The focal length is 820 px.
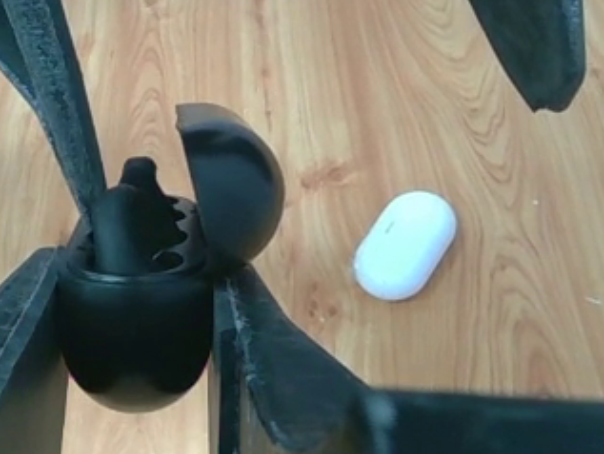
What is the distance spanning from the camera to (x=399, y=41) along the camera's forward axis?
56.4 centimetres

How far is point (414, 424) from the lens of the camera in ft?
0.116

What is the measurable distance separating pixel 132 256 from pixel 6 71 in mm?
57

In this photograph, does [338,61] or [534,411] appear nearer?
[534,411]

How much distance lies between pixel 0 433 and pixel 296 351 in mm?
34

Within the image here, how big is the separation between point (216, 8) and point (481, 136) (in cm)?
22.8

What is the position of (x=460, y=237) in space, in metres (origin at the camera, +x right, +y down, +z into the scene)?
(0.084, 0.005, 0.473)

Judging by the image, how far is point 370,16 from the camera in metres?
0.583

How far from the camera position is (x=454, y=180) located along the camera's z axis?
1.625ft

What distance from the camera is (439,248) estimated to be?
0.451m

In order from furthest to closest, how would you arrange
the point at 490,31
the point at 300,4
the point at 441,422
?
1. the point at 300,4
2. the point at 490,31
3. the point at 441,422

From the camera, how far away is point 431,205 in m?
0.459

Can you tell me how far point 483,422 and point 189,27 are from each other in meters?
0.600

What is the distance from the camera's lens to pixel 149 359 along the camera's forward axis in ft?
0.376

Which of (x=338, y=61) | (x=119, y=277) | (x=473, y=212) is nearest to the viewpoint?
(x=119, y=277)

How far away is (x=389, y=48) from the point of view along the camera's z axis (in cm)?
56.3

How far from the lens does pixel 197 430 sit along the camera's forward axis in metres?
0.430

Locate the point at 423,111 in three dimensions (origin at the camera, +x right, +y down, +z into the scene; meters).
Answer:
(0.074, -0.073, 0.526)

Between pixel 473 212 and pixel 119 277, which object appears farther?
pixel 473 212

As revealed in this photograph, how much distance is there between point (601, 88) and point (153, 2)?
32.7cm

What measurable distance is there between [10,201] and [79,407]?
167mm

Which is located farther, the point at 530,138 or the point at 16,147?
the point at 16,147

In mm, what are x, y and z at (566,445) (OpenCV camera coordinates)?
(10, 9, 36)
